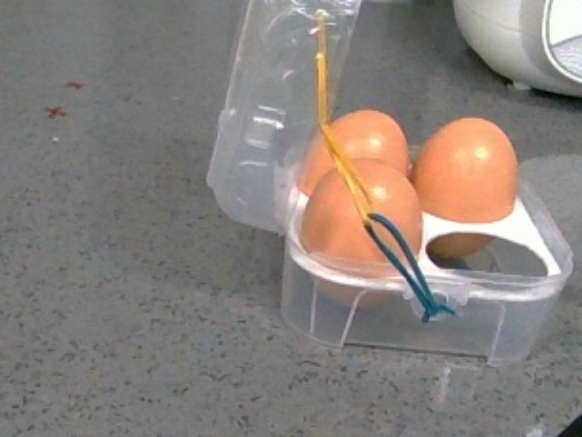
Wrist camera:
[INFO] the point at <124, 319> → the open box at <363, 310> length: 8 centimetres
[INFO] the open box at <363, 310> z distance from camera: 26 centimetres
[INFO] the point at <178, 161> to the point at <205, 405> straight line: 18 centimetres
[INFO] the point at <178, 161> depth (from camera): 39 centimetres
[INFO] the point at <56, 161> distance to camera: 37 centimetres
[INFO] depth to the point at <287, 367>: 26 centimetres
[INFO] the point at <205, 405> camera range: 23 centimetres
